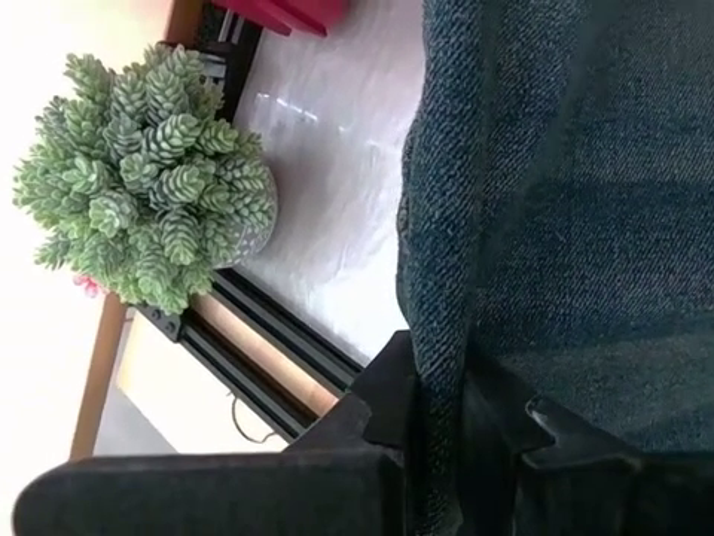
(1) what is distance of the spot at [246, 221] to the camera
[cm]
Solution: Looks like 30.3cm.
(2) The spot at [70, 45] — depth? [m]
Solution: Around 0.512m.
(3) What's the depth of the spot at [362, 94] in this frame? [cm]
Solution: 32.8cm or so.
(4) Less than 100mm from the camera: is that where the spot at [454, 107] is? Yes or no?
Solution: yes
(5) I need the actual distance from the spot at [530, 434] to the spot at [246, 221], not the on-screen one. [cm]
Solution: That's roughly 26.3cm.
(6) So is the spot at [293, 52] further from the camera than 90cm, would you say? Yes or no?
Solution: no
